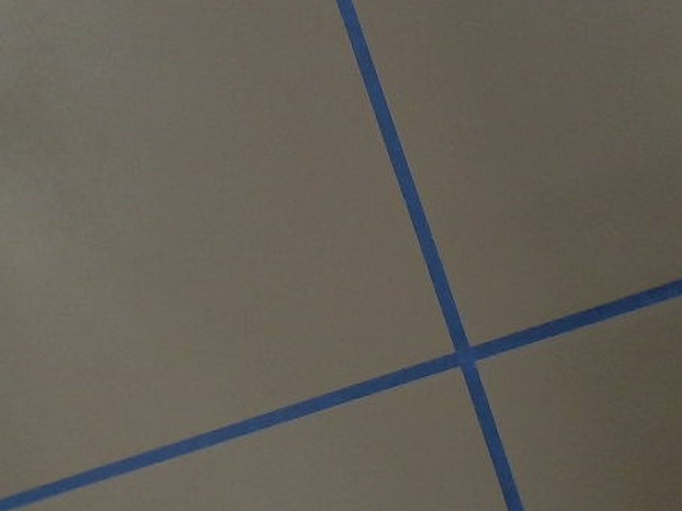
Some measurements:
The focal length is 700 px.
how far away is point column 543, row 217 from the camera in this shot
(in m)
It's 0.458 m away.
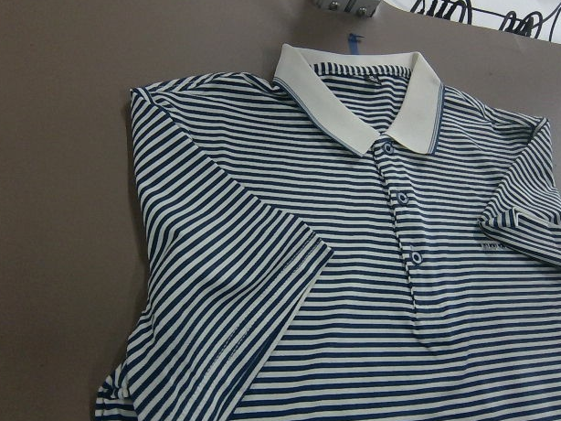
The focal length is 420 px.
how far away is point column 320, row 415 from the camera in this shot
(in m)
It's 0.259 m away.
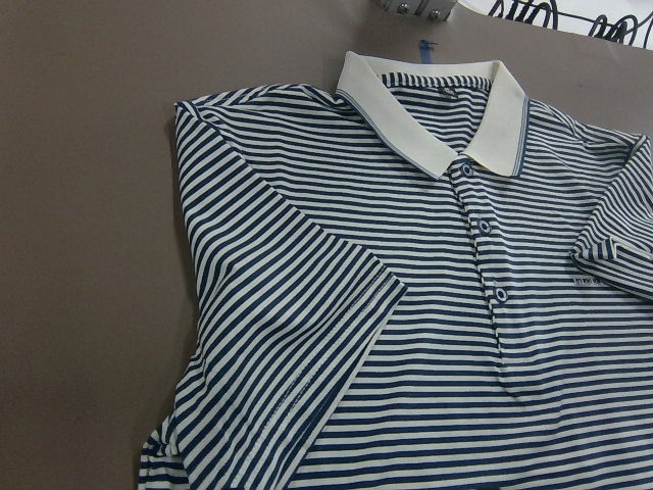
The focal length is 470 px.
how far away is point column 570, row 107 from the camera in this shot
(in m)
It's 0.459 m away.
